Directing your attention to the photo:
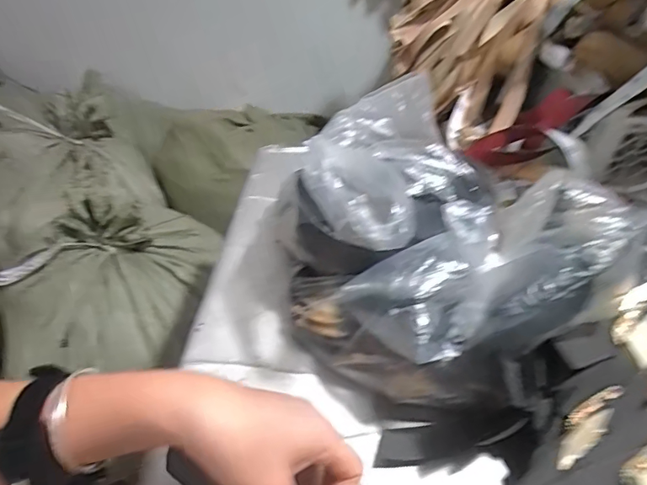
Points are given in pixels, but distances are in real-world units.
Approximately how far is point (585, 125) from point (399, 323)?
16.21 inches

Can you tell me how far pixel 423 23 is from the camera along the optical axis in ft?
2.778

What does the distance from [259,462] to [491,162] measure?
1.747 feet

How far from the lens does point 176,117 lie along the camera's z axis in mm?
1330

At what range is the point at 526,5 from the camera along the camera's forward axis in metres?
0.707

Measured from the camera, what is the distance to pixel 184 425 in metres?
0.263

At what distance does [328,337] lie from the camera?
41.8 centimetres

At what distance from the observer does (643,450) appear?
0.368 metres

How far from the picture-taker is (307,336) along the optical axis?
1.400ft

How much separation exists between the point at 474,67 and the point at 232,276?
1.800ft

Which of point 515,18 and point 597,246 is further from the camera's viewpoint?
point 515,18

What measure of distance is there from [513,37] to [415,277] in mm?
520

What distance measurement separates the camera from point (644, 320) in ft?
1.345

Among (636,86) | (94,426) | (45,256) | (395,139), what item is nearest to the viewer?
(94,426)

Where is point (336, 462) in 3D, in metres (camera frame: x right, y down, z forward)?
(0.008, 0.139, 0.298)

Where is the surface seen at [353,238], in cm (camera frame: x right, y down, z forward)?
(1.9, -0.2, 31.7)

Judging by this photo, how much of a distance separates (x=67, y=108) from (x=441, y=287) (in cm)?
111.5

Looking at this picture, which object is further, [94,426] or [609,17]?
[609,17]

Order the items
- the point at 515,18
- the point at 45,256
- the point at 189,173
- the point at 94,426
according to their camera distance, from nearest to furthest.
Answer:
1. the point at 94,426
2. the point at 515,18
3. the point at 45,256
4. the point at 189,173

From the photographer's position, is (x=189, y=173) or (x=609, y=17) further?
(x=189, y=173)

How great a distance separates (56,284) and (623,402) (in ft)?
2.696

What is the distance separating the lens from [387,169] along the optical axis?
0.404 m

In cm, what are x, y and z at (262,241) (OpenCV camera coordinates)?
(-7.0, -0.1, 53.3)
